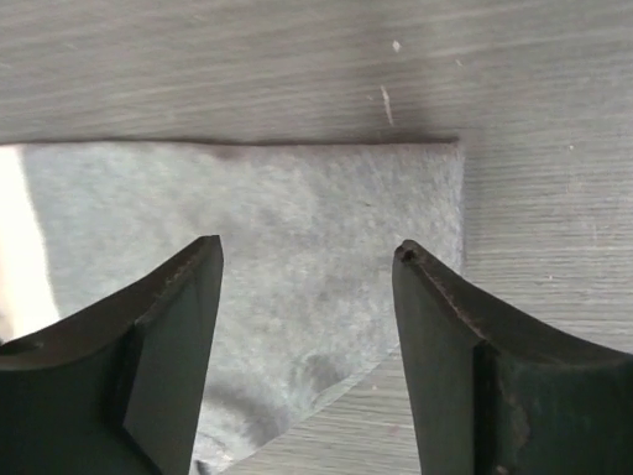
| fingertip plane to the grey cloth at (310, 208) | 2.7 inches |
